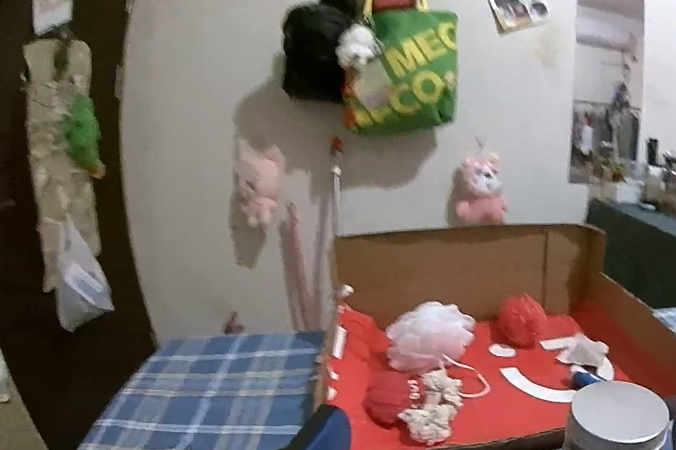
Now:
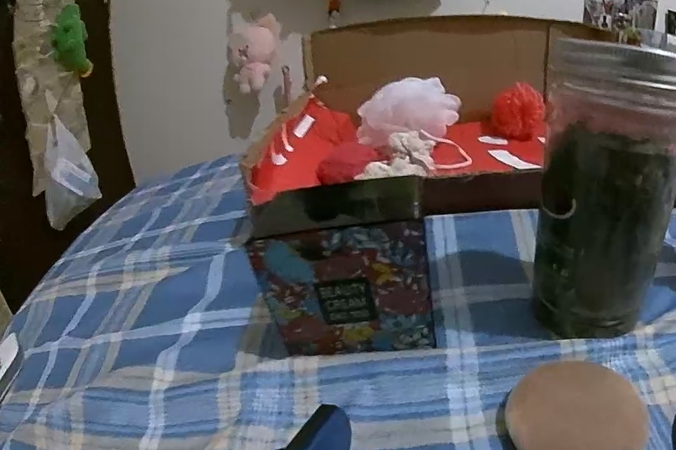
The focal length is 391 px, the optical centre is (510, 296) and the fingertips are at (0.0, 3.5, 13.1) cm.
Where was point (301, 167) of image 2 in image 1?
[348, 398]
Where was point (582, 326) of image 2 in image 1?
out of view
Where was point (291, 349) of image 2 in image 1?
out of view
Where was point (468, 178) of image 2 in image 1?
[499, 443]
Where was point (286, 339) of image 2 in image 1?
out of view
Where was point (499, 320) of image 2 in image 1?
out of view
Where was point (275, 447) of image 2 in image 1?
out of view
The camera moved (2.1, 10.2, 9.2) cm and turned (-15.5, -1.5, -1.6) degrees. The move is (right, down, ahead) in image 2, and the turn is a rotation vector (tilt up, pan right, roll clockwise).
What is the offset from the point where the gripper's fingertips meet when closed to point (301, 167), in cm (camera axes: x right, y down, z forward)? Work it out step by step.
Match in image 1: (348, 398)
Lens distortion: too large to triangulate
Depth ≈ 27.0 cm
Right of the camera ≈ -16.8 cm
Down from the camera ≈ -10.4 cm
From the fingertips = (right, down, depth) − fingertips = (-16.8, -10.4, 27.0) − (0.0, 3.5, 13.1) = (-16.8, -13.9, 13.9) cm
Between the fingers? no
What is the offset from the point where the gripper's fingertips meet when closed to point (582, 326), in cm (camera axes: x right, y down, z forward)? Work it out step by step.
Match in image 1: out of view, so can't triangulate
Depth ≈ 17.4 cm
Right of the camera = (x − centre x) × depth ÷ focal length = (582 − 510) × 17.4 ÷ 391 = 3.2 cm
Down from the camera = (y − centre y) × depth ÷ focal length = (326 − 296) × 17.4 ÷ 391 = 1.3 cm
From the fingertips = (right, down, depth) − fingertips = (3.2, 1.3, 17.4) − (0.0, 3.5, 13.1) = (3.2, -2.2, 4.3) cm
Between the fingers? no
